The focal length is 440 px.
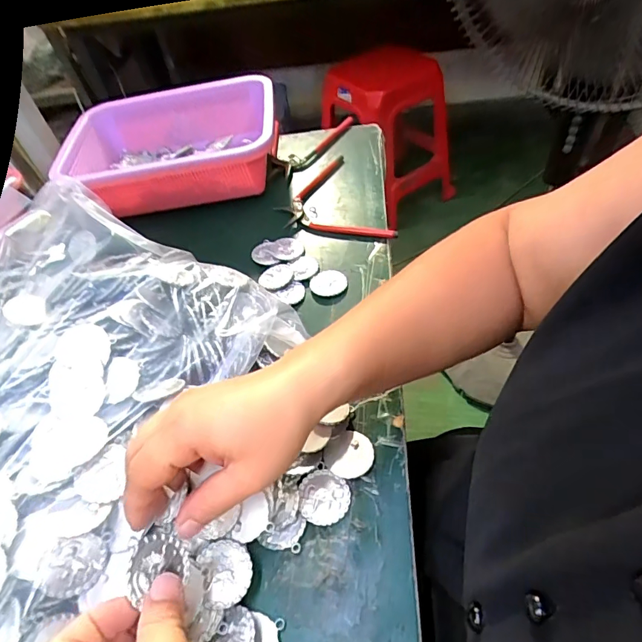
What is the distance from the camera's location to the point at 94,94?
1.430 meters

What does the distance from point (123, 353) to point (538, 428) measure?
299 millimetres

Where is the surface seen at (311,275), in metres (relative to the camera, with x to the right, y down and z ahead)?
(-0.010, -0.047, 0.453)

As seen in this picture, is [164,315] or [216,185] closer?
[164,315]

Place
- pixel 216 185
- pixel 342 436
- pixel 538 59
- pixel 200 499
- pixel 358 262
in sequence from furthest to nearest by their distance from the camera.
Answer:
1. pixel 538 59
2. pixel 216 185
3. pixel 358 262
4. pixel 342 436
5. pixel 200 499

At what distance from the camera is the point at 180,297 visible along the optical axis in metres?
0.369

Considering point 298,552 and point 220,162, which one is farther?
point 220,162

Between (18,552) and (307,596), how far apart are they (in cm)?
17.9

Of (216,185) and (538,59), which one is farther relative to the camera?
(538,59)

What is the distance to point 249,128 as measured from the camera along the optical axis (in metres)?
0.594

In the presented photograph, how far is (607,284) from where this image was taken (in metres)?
0.201

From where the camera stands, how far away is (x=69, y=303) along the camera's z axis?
397mm

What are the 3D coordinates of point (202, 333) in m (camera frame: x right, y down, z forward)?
(-0.095, 0.010, 0.352)

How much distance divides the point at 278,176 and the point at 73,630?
0.498 m

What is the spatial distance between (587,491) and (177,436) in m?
0.185

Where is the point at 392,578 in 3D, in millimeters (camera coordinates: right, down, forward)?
(46, 164, 279)

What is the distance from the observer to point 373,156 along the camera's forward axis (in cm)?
56.3

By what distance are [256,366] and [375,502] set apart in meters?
0.133

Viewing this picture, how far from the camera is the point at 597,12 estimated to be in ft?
1.615

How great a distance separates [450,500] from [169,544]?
211 millimetres

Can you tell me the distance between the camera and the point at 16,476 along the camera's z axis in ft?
0.946

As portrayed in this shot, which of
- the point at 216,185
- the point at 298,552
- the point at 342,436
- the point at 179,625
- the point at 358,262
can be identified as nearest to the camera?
the point at 179,625

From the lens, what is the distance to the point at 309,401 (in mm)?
242
